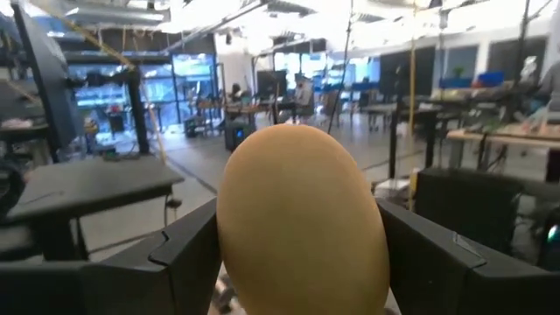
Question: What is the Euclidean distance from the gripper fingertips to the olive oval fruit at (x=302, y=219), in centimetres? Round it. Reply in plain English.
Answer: roughly 3 cm

